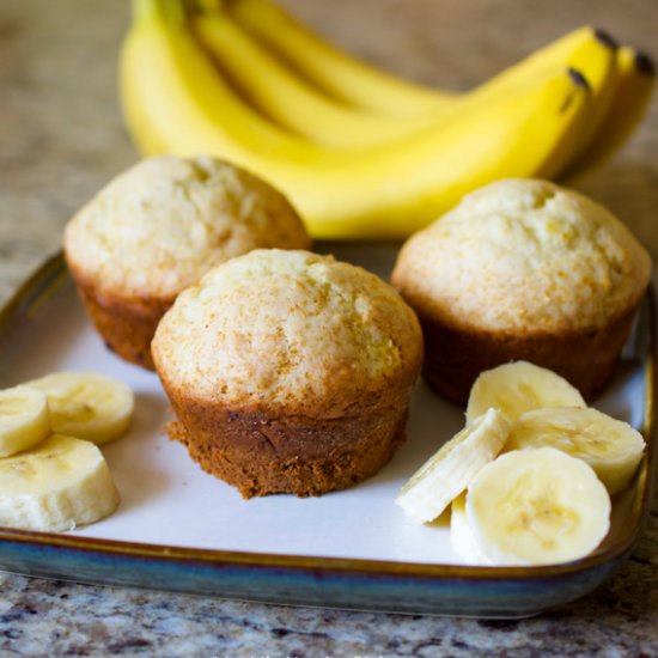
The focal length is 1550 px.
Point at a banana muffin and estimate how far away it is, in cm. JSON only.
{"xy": [290, 371], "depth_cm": 39.0}
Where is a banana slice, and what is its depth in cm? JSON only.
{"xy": [537, 509], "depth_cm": 36.0}
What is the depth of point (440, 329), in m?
0.438
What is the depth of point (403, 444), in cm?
42.7
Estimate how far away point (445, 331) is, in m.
0.437
